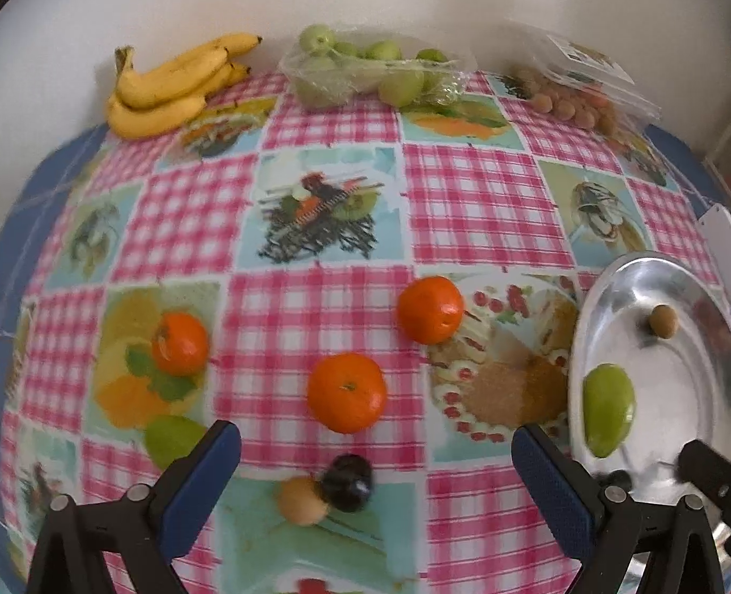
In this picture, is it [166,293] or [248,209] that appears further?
[248,209]

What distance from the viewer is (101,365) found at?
0.180m

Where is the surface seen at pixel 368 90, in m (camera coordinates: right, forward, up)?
(0.001, 0.263, 0.195)

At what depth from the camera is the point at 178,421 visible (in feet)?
0.461

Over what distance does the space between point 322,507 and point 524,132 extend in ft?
1.144

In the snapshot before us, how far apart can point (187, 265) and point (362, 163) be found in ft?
0.505

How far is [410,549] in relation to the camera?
0.131 m

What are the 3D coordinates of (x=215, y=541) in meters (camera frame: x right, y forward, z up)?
(-0.087, 0.131, -0.135)

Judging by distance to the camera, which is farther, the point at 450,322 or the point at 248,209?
the point at 248,209

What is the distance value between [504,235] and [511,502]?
17.4cm

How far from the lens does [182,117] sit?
28.9 cm

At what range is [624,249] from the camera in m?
0.212

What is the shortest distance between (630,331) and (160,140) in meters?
0.492

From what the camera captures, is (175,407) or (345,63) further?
(345,63)

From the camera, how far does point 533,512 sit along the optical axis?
13.5 centimetres

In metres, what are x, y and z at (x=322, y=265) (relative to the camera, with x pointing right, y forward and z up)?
(-0.027, 0.205, 0.020)

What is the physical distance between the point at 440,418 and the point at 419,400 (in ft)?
0.052

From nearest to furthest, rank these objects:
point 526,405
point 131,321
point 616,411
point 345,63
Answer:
point 616,411 → point 526,405 → point 131,321 → point 345,63

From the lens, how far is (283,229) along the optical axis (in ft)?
0.724

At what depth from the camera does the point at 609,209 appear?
9.01 inches

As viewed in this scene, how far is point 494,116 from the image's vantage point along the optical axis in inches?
11.12

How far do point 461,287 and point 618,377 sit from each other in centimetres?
11.1

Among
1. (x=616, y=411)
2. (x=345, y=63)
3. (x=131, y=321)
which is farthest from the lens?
(x=345, y=63)
